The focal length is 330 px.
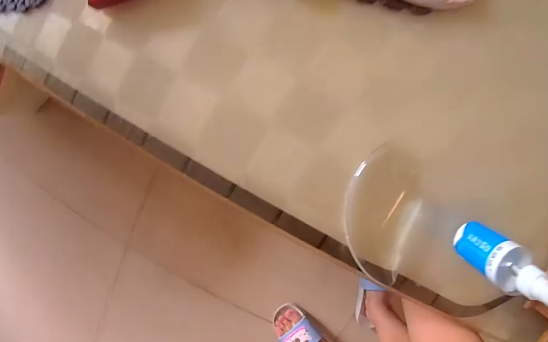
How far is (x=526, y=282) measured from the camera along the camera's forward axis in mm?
175

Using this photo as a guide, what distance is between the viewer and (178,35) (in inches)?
10.55

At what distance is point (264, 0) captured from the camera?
263 mm

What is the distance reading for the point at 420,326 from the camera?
34.3 cm

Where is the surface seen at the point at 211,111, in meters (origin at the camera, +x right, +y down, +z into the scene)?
(-0.053, -0.051, 0.276)

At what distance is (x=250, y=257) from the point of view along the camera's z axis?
74.9 cm

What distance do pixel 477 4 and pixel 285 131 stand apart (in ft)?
0.756

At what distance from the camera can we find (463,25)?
10.30 inches

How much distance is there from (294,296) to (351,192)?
1.851 ft

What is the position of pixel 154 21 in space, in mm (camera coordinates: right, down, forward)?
(-112, -135, 267)

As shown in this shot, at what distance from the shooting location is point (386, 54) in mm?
266

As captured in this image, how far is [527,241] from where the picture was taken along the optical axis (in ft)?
0.918

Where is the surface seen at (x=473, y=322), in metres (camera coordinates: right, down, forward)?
(0.219, 0.168, 0.293)

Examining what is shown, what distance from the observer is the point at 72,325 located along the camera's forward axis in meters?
0.841
